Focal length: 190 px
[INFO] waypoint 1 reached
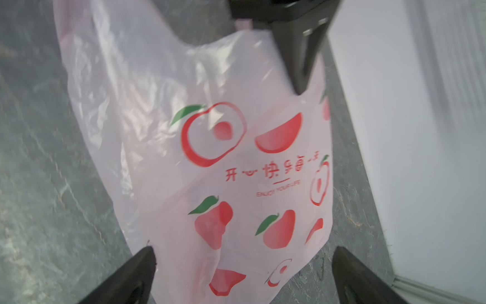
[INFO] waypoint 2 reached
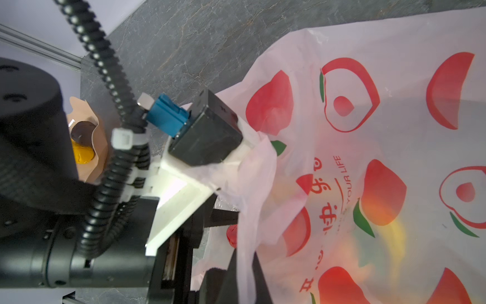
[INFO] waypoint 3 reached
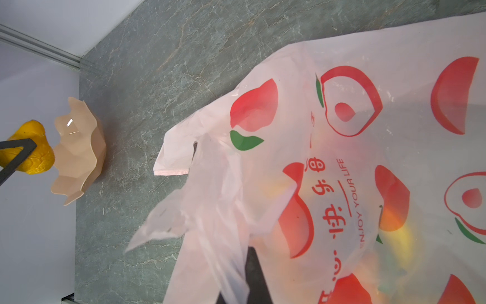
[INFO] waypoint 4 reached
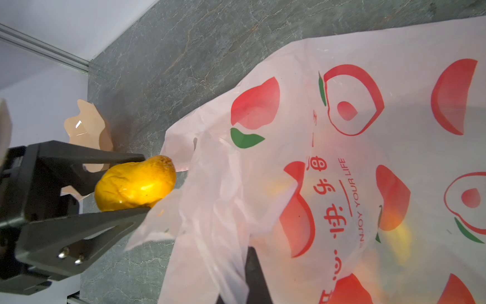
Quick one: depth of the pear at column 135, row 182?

approximately 6.3 inches

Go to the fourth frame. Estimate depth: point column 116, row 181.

approximately 6.3 inches

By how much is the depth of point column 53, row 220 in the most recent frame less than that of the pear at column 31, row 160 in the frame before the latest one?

6.6 inches

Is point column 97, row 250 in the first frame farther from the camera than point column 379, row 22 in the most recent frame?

no

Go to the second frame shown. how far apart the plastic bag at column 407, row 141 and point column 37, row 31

approximately 36.3 inches

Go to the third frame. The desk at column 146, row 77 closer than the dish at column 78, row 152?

yes

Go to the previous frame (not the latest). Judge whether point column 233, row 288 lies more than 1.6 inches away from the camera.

yes

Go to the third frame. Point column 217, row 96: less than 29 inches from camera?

yes

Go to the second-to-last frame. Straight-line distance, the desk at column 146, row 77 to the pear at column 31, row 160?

approximately 9.7 inches

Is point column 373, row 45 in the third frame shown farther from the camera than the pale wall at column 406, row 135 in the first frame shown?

no

